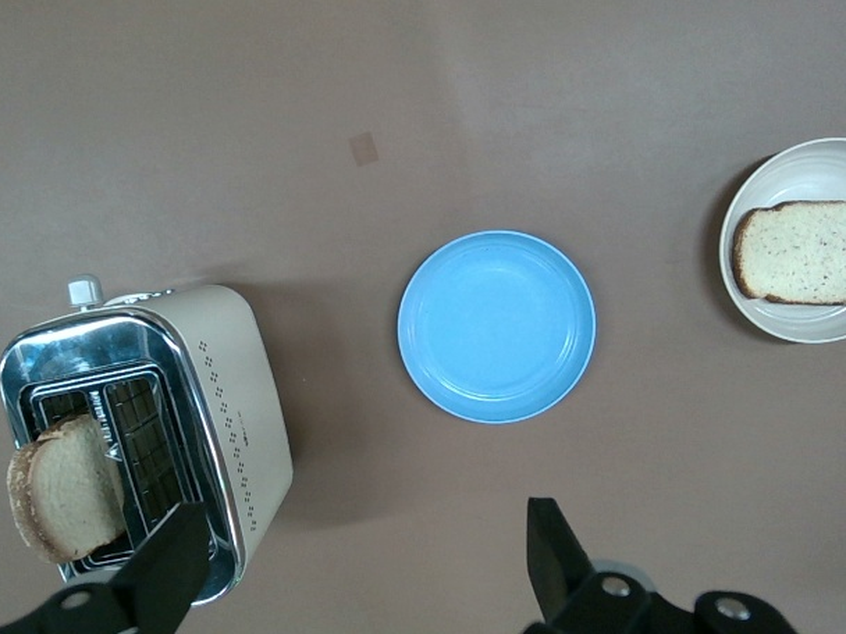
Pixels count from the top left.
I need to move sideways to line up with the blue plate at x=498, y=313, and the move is 10.6 cm right.
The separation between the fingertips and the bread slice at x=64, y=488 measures 33.3 cm.
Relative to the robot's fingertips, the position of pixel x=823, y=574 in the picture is lower.
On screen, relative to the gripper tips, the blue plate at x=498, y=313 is higher.
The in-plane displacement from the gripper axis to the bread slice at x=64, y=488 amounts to 23.7 cm left and 9.0 cm down.
